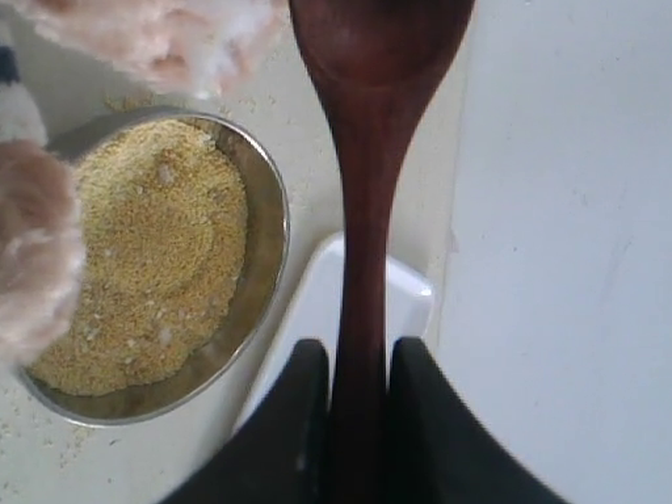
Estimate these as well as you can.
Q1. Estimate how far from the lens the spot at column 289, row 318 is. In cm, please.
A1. Roughly 44.2 cm.

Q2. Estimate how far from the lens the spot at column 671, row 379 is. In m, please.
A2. Roughly 0.502 m.

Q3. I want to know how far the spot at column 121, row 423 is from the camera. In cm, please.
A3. Roughly 28.2 cm.

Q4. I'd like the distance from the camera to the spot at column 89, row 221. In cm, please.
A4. Roughly 27.3 cm.

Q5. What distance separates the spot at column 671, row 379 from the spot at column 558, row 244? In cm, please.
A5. Roughly 13.3 cm.

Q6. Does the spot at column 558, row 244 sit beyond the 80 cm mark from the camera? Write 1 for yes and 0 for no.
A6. 0

